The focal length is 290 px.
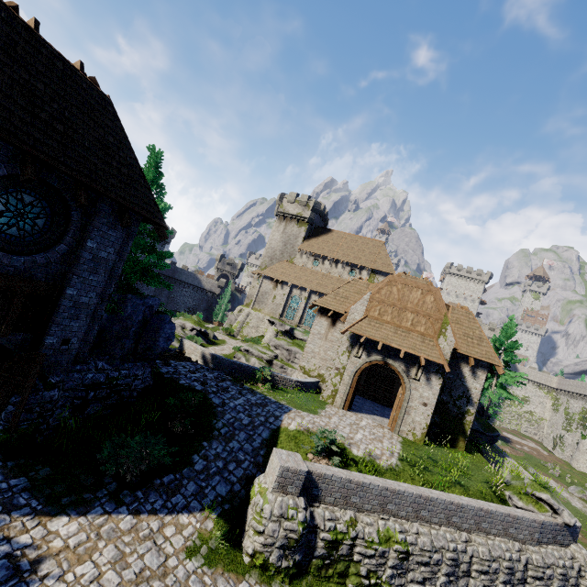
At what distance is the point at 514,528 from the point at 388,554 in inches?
246

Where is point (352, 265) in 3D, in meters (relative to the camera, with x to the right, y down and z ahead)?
(8.95, -4.23, 44.41)

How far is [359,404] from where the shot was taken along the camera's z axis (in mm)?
21719

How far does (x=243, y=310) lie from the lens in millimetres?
48031

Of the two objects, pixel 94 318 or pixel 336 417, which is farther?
pixel 336 417

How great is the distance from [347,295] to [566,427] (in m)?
72.1

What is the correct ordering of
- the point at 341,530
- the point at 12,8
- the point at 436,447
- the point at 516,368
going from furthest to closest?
the point at 516,368 > the point at 436,447 > the point at 341,530 > the point at 12,8

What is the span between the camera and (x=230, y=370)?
1773 centimetres

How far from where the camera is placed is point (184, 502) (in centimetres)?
881

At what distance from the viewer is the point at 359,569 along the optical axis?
31.2 ft

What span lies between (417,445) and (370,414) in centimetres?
376

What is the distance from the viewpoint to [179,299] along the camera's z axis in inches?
2571

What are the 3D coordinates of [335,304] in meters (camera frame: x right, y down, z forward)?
(3.21, 0.88, 22.59)

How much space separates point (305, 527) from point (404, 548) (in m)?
3.91

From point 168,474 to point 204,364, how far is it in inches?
345

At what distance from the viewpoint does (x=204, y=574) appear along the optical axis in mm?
7438

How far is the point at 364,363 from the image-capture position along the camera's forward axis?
18.3 m

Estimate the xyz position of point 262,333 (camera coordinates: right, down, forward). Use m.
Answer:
(-4.42, 5.73, 42.19)

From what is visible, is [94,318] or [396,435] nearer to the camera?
[94,318]

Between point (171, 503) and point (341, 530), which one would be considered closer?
point (171, 503)

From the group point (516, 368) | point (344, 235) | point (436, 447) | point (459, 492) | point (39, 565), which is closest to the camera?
point (39, 565)

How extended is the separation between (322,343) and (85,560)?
58.0 feet

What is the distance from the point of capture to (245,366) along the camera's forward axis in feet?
59.3
